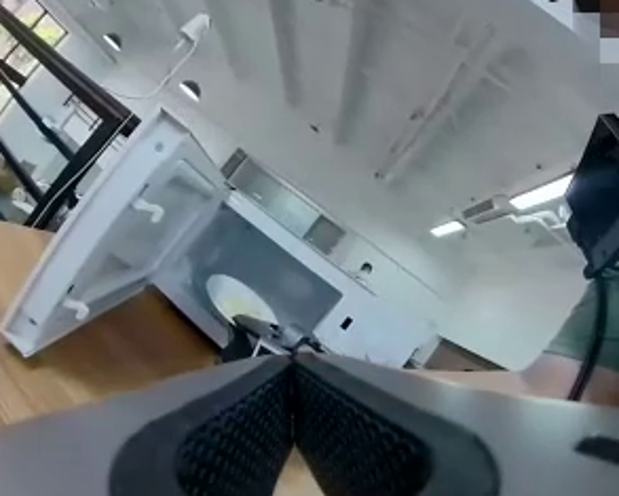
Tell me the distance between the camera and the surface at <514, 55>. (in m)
approximately 2.34 m
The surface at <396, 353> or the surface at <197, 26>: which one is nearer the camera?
the surface at <396, 353>
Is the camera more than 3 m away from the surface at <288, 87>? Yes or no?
yes
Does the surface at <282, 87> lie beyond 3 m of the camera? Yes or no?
yes
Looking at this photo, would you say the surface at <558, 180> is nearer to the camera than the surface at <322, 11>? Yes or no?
yes
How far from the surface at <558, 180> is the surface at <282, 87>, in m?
approximately 5.16 m
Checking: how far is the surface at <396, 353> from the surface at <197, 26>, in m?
approximately 1.13 m
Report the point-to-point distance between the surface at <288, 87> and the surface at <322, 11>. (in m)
approximately 2.42 m
